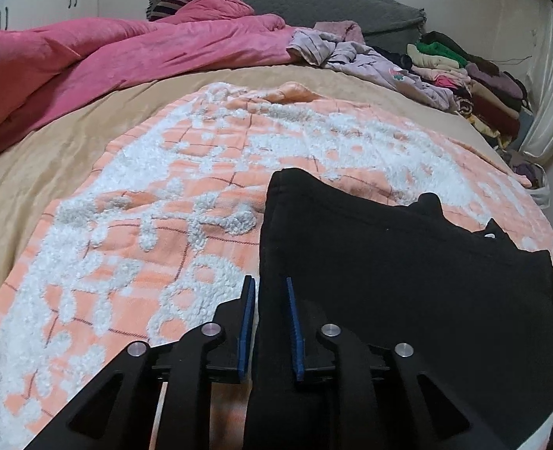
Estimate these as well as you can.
Estimate how far the spot at pixel (262, 335) lies from the spot at pixel (124, 285) in the physical scene. Measure in centimeters. Tell me briefly. Answer: My estimate is 9.3cm.
Estimate how far the spot at pixel (87, 112) lies from the spot at pixel (102, 203) in the physical scene. Measure in centimeters. Tell me briefly. Answer: My estimate is 35.3cm.
Estimate how far the spot at pixel (208, 273) lies from the spot at pixel (154, 258) in the physical scene. Measure in centimeters. Tell me briefly. Answer: My estimate is 3.7cm.
What's the distance from my viewpoint to the spot at pixel (154, 258)? Measure in centimeters. Tell me briefly. Answer: I'd say 14.0cm.
Is the spot at pixel (102, 203) farther from the camera than the spot at pixel (262, 335), or is it the other way around? Tell me briefly. Answer: The spot at pixel (102, 203) sits farther back.
Going by depth from the camera, is the spot at pixel (291, 220) the nearer one relative to the spot at pixel (87, 112)? Answer: Yep
Determine whether the spot at pixel (124, 285) is positioned at a distance of less than 5.4cm from the camera. Answer: Nope
